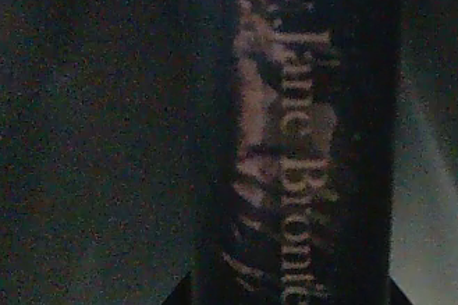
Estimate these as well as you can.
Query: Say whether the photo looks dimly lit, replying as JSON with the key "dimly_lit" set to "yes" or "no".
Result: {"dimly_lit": "yes"}
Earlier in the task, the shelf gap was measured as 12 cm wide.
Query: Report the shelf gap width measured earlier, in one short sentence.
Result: The shelf gap was measured as 12 cm wide.
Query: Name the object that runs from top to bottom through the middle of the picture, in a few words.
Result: A book, spine showing
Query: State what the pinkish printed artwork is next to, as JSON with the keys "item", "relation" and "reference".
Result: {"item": "pinkish printed artwork", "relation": "next to", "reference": "pale vertical lettering"}
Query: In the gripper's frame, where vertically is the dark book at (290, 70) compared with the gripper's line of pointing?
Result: Just 0.052 m up.
